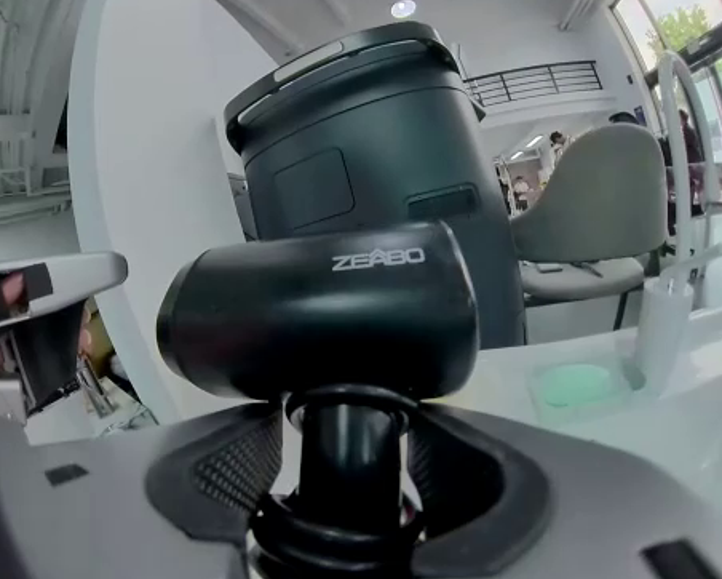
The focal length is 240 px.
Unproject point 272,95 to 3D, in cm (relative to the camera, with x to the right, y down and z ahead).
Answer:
(-16.6, -37.5, 36.8)

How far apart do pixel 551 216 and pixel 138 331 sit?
2.512 feet

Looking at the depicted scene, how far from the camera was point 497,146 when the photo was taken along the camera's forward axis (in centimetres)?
469.3

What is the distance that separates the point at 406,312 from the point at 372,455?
0.06 m

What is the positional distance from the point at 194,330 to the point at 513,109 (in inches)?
223.73

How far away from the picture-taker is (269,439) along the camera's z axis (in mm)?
90

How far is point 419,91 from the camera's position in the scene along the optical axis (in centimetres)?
33.9

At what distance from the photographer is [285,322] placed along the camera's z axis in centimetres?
8.3

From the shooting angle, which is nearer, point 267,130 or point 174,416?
point 174,416

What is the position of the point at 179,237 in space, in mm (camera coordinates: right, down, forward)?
(-265, -76, 294)

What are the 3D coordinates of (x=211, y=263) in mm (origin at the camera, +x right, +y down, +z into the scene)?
(-65, -11, 93)

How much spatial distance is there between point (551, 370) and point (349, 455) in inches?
11.03

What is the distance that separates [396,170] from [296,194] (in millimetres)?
193

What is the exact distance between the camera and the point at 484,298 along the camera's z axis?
0.42m

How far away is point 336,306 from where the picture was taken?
8.3 centimetres

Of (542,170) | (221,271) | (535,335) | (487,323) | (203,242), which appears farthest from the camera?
(542,170)

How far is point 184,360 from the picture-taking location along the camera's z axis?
0.09 meters

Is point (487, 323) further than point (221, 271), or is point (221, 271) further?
point (487, 323)

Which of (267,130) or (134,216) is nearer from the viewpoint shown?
(134,216)

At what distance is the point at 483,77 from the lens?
3.45m

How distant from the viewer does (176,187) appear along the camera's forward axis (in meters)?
0.29

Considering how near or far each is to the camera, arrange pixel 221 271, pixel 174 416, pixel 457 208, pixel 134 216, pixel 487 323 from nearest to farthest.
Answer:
pixel 221 271 < pixel 134 216 < pixel 174 416 < pixel 457 208 < pixel 487 323

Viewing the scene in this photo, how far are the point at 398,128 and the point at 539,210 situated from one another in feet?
1.22
